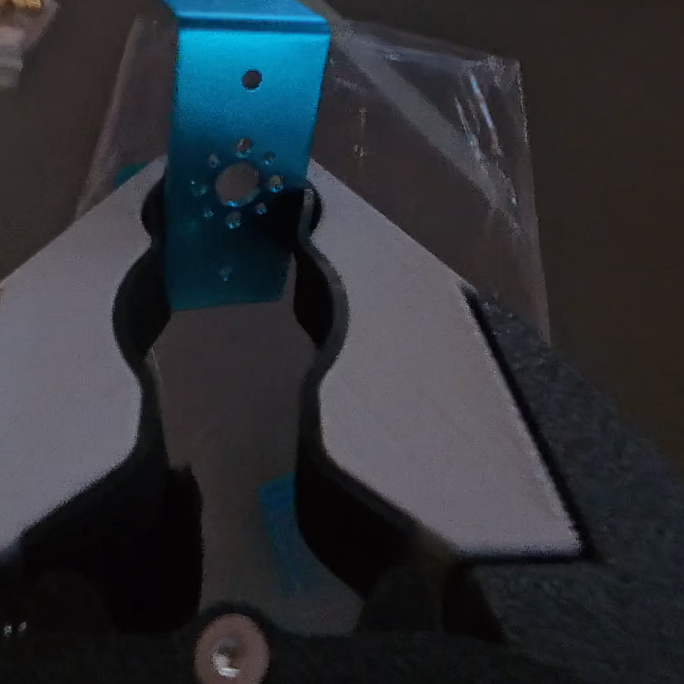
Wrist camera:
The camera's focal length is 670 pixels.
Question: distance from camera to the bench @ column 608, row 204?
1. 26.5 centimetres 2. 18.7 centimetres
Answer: 1

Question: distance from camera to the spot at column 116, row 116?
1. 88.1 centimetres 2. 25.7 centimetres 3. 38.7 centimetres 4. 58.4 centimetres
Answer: 2

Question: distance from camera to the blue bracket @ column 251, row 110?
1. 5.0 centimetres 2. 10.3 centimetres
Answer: 2

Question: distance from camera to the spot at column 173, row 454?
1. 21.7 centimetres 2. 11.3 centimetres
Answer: 1

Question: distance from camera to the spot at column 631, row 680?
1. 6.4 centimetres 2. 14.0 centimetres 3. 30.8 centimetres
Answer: 1

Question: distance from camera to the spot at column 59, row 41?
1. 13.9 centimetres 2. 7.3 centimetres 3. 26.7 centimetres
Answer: 3

